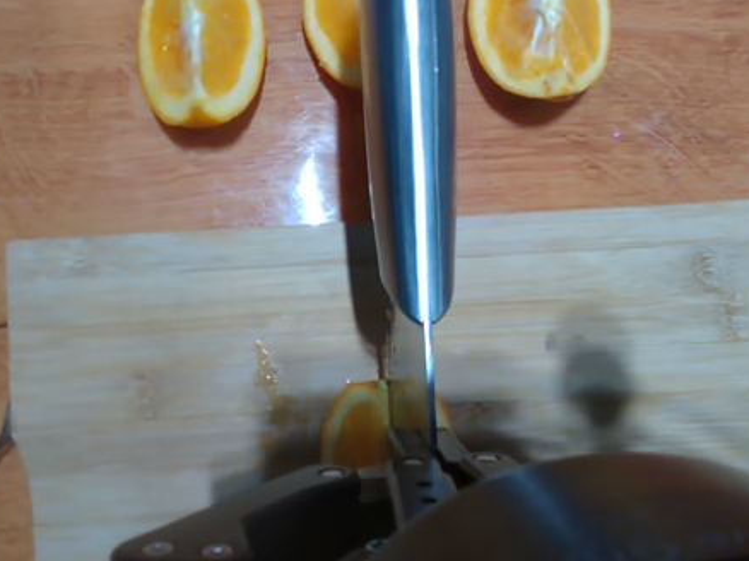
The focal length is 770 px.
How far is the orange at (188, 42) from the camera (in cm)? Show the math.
Real size: about 5.0 cm
Edge pixels: (139, 42), (264, 42)
Size in the image = 264 - 139 = 125 px
Distance from the camera = focal length * real size / size in the image = 770 * 5.0 / 125 = 30.8 cm
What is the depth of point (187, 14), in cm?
29.6
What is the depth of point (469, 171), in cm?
32.3
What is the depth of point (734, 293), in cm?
30.1
